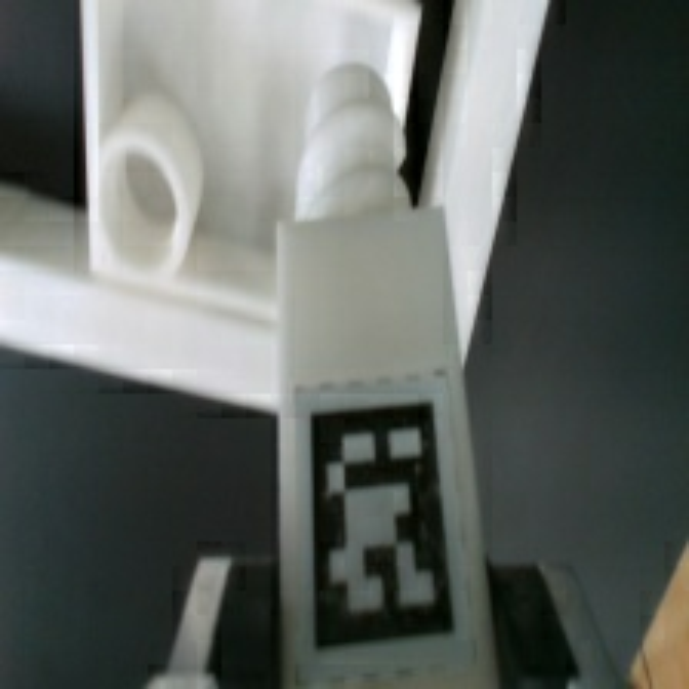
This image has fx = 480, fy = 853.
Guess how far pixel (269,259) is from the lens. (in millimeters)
195 mm
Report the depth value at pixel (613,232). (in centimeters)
21.1 cm
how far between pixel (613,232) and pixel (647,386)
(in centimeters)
5.6 cm
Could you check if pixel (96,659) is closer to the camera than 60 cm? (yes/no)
yes
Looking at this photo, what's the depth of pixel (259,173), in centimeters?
19.0 cm
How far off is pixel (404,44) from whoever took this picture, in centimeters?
17.1 cm
